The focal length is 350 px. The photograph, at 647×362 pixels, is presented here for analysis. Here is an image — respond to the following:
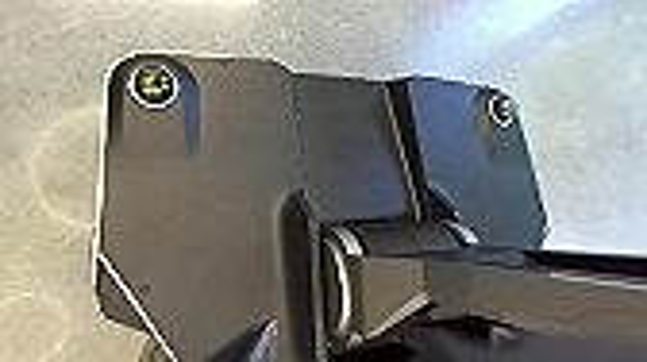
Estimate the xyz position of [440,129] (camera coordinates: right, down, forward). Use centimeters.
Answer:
(18.6, -8.3, 55.4)

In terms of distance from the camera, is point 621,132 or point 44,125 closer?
point 44,125

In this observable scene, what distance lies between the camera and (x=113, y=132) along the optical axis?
0.391 meters

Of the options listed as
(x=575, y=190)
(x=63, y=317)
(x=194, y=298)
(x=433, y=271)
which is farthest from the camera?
(x=575, y=190)

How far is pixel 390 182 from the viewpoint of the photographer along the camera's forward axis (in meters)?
0.537

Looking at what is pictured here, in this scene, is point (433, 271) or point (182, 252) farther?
point (182, 252)

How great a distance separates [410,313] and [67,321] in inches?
24.82

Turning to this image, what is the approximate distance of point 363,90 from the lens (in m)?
0.584

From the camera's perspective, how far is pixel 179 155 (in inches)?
16.13

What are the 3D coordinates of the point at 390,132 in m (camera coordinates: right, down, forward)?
(0.110, -0.079, 0.569)

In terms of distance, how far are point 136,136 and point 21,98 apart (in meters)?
0.423

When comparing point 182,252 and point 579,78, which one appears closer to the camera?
point 182,252

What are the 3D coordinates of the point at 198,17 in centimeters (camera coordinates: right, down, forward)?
(-27.0, -35.4, 75.3)

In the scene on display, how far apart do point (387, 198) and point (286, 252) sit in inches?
7.56

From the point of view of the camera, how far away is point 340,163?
0.516 meters

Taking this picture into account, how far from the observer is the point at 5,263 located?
604 millimetres

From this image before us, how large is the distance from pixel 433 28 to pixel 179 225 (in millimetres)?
871

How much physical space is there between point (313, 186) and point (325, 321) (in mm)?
180

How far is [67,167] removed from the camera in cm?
65.1

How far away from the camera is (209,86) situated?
44.1cm

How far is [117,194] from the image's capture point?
0.381 m

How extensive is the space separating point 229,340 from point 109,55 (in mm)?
616

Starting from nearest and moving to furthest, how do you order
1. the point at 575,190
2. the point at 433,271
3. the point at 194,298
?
the point at 433,271 < the point at 194,298 < the point at 575,190
